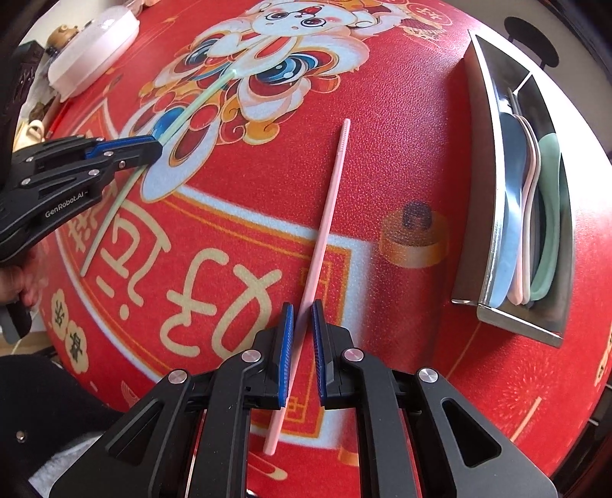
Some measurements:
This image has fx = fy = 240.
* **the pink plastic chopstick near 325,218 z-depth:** 133 mm
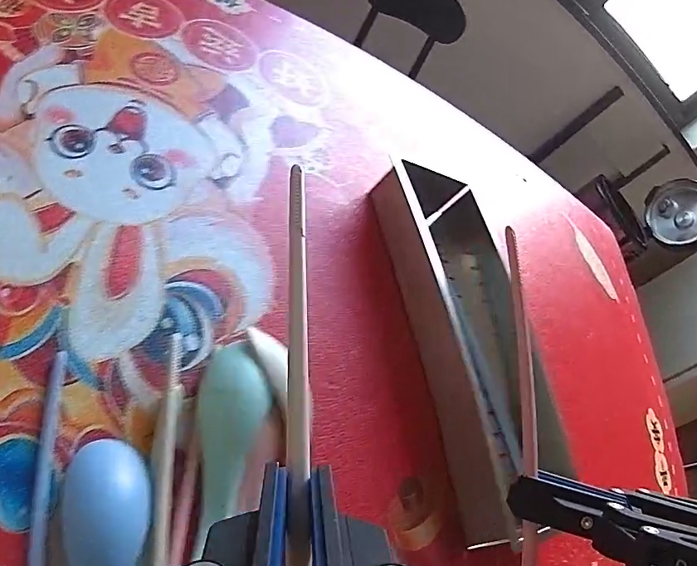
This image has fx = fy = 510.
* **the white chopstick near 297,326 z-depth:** 147 mm
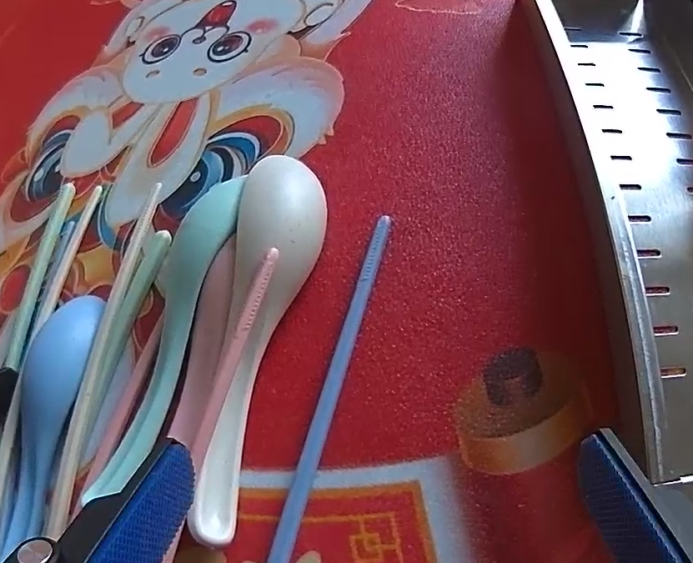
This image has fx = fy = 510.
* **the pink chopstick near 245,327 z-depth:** 163 mm
